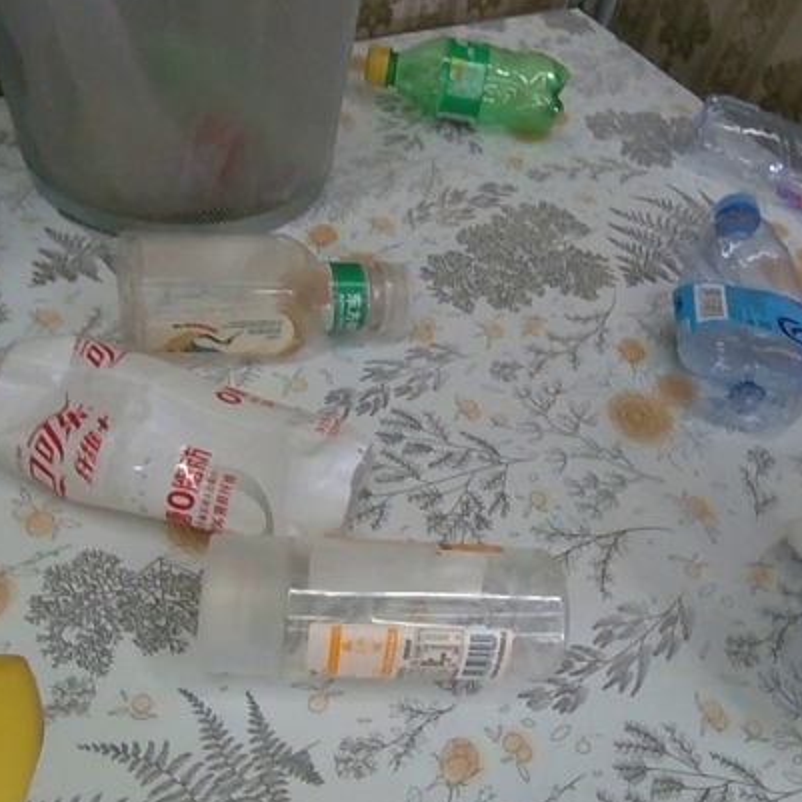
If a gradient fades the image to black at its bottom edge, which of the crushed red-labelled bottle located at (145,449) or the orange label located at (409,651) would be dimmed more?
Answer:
The orange label.
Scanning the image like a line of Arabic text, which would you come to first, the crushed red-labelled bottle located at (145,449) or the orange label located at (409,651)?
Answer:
The orange label.
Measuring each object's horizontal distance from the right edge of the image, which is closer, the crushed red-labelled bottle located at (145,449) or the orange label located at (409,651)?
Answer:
The orange label.
